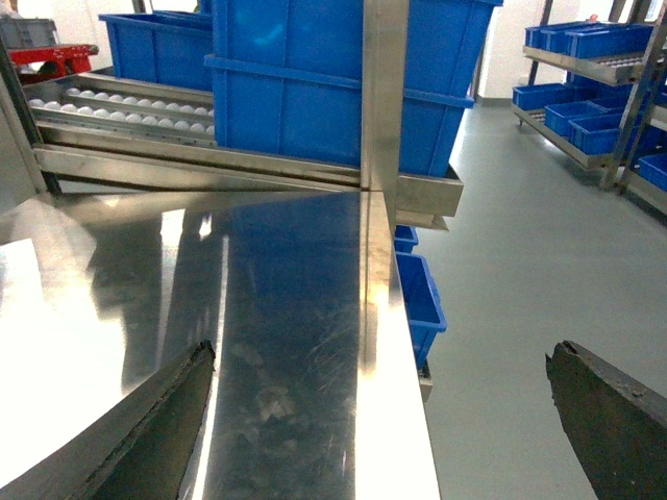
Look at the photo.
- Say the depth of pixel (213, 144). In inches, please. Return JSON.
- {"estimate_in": 33.0}
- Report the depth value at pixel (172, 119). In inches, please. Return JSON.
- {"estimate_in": 39.6}
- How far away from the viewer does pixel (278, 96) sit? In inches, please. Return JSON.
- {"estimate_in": 29.5}
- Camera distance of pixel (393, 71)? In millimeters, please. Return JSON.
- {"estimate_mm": 632}
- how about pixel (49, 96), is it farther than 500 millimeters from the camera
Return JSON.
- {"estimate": true}
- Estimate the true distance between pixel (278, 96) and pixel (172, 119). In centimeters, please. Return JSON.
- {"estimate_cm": 39.2}
